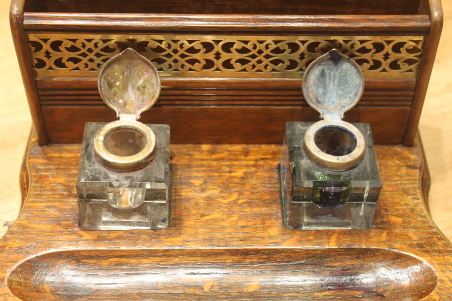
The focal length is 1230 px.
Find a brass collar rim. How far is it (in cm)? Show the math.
Position in the image: (331, 158)
Opposite edges: (304, 140), (363, 154)
Apparent size = sqrt((363 - 304)**2 + (154 - 140)**2) = 61 px
Real size ~ 3.5 cm
Depth = focal length * real size / apparent size = 1230 * 3.5 / 61 = 70.6 cm
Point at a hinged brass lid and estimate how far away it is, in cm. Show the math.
Position in the image: (333, 85)
Opposite edges: (327, 119), (338, 50)
Apparent size = sqrt((338 - 327)**2 + (119 - 50)**2) = 70 px
Real size ~ 4.1 cm
Depth = focal length * real size / apparent size = 1230 * 4.1 / 70 = 72.0 cm
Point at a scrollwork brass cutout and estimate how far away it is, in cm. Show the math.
Position in the image: (224, 54)
Opposite edges: (31, 51), (420, 54)
Apparent size = sqrt((420 - 31)**2 + (54 - 51)**2) = 389 px
Real size ~ 22.6 cm
Depth = focal length * real size / apparent size = 1230 * 22.6 / 389 = 71.5 cm
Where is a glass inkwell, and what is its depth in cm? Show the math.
Position in the image: (125, 153)
Opposite edges: (122, 229), (129, 48)
Apparent size = sqrt((129 - 122)**2 + (229 - 48)**2) = 181 px
Real size ~ 10.4 cm
Depth = focal length * real size / apparent size = 1230 * 10.4 / 181 = 70.7 cm
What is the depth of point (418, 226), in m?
0.71
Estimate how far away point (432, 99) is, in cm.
82.2
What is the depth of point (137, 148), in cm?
71.1
